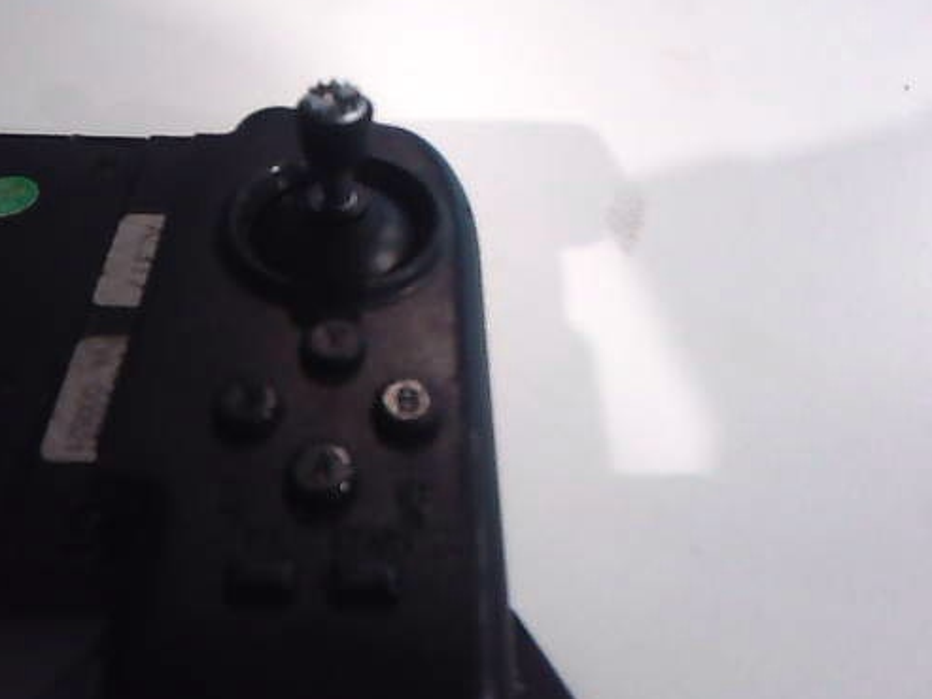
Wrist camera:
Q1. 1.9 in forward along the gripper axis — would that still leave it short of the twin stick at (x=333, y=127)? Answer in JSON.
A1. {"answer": false}

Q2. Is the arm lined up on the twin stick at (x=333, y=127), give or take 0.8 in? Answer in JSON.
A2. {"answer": false}

